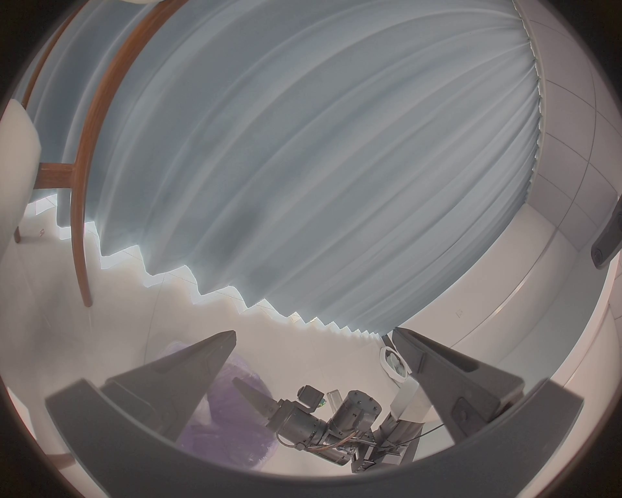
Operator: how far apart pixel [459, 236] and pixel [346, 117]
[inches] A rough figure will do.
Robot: Approx. 41 inches.
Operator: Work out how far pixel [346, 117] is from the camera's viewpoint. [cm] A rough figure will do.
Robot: Approx. 36 centimetres.
